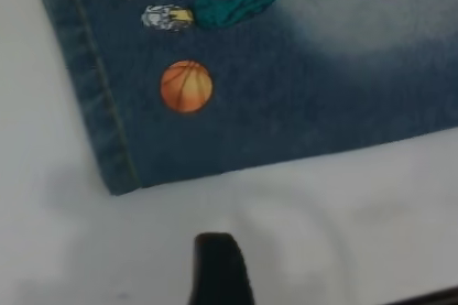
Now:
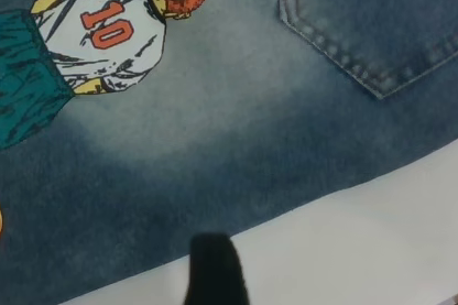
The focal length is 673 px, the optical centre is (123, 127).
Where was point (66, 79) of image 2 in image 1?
out of view
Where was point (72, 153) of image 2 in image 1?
[280, 39]
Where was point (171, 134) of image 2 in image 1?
[374, 34]
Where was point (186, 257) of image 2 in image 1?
[376, 146]
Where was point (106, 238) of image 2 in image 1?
[299, 116]
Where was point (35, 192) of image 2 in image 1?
[243, 68]
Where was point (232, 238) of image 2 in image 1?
[419, 134]
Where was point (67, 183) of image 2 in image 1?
[272, 64]
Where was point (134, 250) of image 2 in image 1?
[324, 131]
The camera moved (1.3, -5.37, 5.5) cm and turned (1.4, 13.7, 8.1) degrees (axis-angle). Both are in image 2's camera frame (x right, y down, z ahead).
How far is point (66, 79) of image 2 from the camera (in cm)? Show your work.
Same point in image 1: out of view, so can't triangulate
Depth ≈ 31.1 cm
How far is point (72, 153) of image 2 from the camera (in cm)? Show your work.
Same point in image 1: (280, 39)
Lens distortion: small
Without the rotation = (280, 39) rotated by (-1.4, -13.7, -8.1) degrees = (104, 48)
Parallax in y = 48 - 153 = -105 px
Pixels from centre = 48 - 127 = -79 px
Depth = (focal length × move down - pixels from centre × move ahead) / parallax = (673 × (-5.37) - (-79) × 5.5) / (-105) = (-3614.01 - (-434.5)) / (-105) = -3179.51 / (-105) = 30.3 cm
